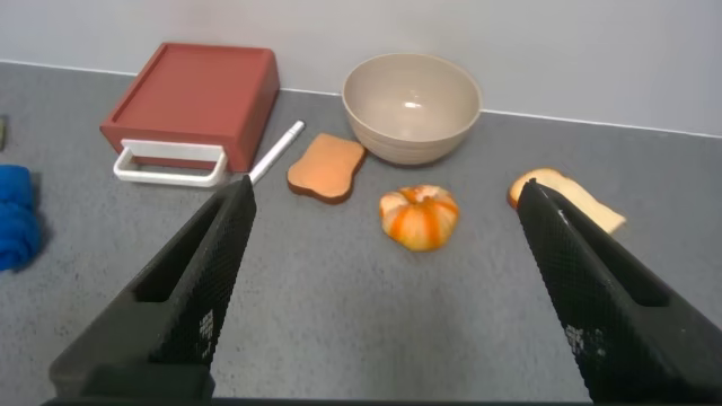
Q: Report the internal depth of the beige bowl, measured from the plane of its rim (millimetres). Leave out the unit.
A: 81
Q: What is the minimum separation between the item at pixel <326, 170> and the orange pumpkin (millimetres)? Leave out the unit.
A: 44
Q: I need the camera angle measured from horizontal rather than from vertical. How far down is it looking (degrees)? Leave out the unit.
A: 54
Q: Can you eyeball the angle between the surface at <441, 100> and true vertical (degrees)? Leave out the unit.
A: 32
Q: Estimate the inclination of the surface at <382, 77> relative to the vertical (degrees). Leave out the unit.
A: 26
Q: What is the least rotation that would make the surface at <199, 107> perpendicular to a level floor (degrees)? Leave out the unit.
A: 89
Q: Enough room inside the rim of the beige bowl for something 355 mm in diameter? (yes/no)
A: No
